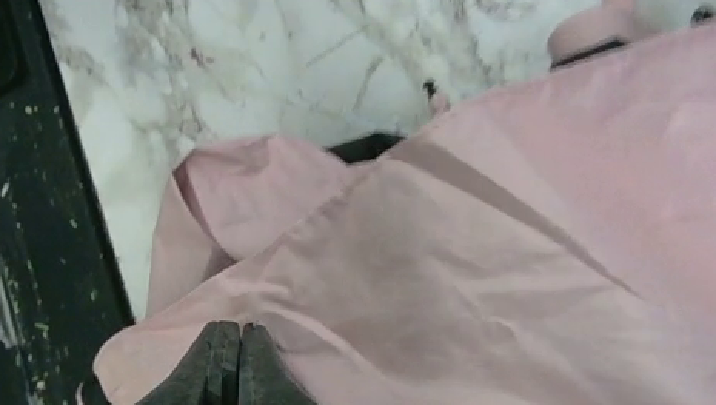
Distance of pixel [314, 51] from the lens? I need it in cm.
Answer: 30.9 centimeters
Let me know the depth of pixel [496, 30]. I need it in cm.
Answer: 29.2 centimeters
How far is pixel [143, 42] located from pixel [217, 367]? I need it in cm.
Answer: 26.4 centimeters
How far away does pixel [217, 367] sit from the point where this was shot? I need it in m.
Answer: 0.108 meters
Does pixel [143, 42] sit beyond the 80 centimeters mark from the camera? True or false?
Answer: false
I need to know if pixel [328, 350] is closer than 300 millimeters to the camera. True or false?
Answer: true
